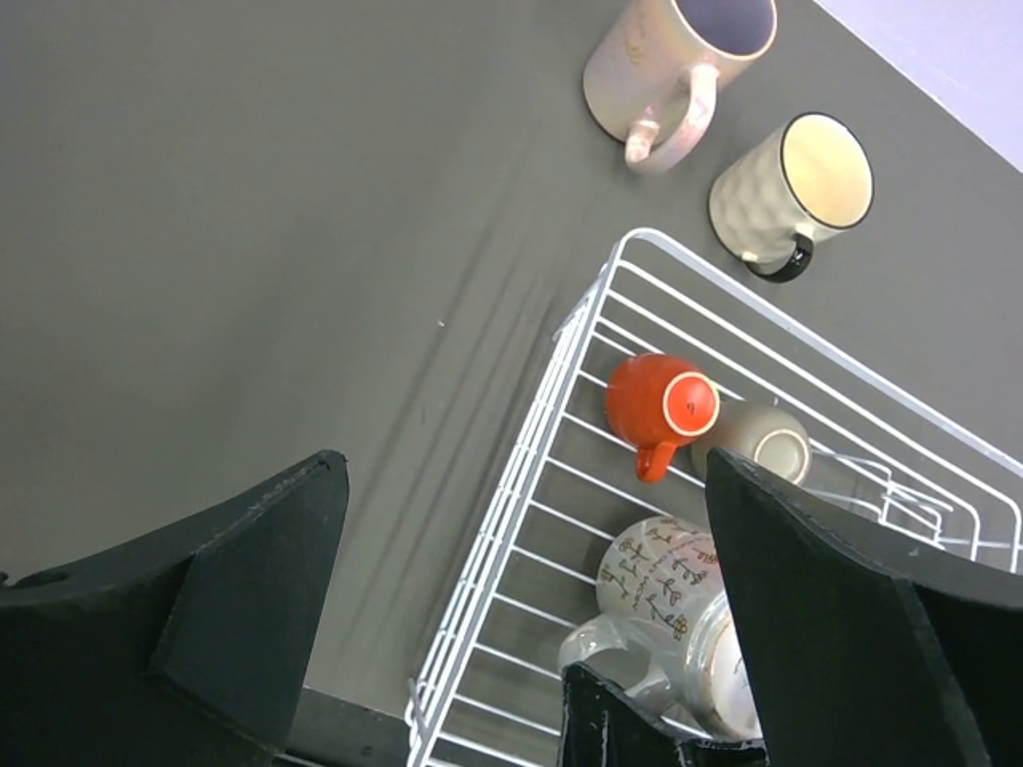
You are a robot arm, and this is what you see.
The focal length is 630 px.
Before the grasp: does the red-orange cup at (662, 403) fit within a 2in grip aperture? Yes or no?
No
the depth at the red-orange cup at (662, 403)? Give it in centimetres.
Looks like 36.1cm.
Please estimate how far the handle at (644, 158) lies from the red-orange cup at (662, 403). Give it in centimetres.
Estimated: 18.5cm.
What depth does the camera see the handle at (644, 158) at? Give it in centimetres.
Its depth is about 43.6cm.
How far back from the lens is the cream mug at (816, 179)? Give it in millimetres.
476mm.
